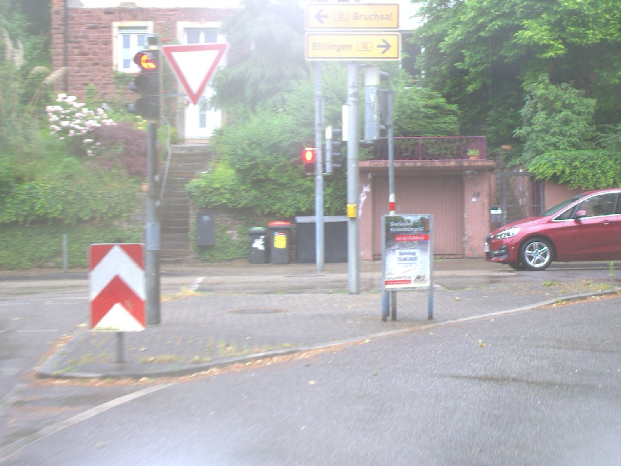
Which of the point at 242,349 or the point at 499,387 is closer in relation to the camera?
the point at 499,387

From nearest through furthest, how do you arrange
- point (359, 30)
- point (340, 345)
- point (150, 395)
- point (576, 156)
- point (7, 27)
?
point (150, 395)
point (340, 345)
point (359, 30)
point (576, 156)
point (7, 27)

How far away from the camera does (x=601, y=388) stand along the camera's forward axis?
10396 millimetres

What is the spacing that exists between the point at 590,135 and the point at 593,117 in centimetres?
45

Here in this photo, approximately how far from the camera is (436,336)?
13799 mm

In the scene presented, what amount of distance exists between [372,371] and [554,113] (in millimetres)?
23573

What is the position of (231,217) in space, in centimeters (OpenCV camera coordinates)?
(-200, -40, 3376)

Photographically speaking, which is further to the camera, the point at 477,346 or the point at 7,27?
the point at 7,27

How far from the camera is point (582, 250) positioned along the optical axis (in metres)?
25.4

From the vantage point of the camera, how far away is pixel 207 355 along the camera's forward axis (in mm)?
11615

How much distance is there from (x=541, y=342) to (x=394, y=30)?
295 inches

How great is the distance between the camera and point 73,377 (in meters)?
11.3

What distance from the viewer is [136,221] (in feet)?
110

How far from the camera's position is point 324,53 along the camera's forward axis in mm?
19543

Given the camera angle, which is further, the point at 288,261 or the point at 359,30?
the point at 359,30

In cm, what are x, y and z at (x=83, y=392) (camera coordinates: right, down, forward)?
(-195, 136, 1143)

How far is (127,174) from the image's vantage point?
111ft

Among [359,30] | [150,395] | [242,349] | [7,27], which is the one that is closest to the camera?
[150,395]

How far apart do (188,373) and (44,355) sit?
128cm

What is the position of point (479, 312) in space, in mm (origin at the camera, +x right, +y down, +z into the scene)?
(2098, 978, 16508)

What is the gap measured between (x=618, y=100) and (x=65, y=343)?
2524cm

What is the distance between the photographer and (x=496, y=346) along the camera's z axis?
12908 millimetres

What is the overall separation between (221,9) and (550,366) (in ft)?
102
